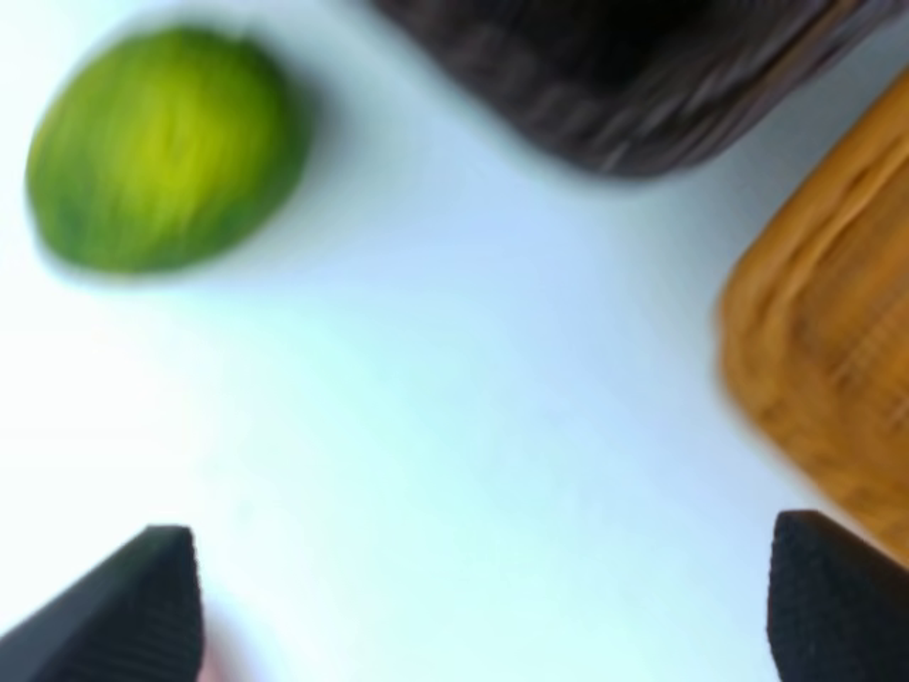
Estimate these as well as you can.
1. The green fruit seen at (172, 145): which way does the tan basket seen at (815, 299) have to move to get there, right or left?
left
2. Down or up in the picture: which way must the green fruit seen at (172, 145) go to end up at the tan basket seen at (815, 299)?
down
